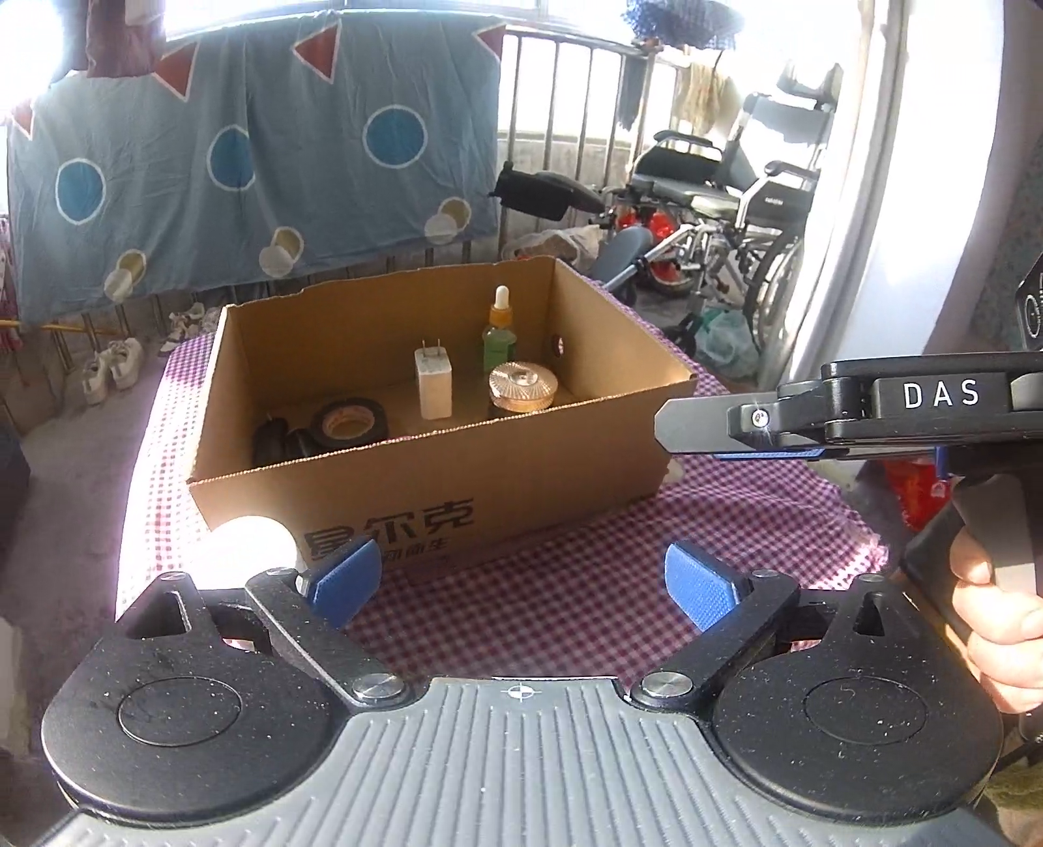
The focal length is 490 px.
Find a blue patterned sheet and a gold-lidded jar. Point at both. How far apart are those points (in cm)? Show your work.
Blue patterned sheet: at (298, 145), depth ≈ 111.9 cm
Gold-lidded jar: at (519, 386), depth ≈ 36.8 cm
Difference across the image ≈ 100.6 cm
Depth difference = 111.9 - 36.8 = 75.1 cm
Straight-line distance = sqrt(difference across the image^2 + depth difference^2) = sqrt(100.6^2 + 75.1^2) = 125.5 cm
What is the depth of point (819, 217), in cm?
93.2
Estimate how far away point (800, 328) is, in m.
1.062
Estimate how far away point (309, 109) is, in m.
1.066
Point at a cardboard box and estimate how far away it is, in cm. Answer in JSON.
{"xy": [472, 481], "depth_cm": 25.7}
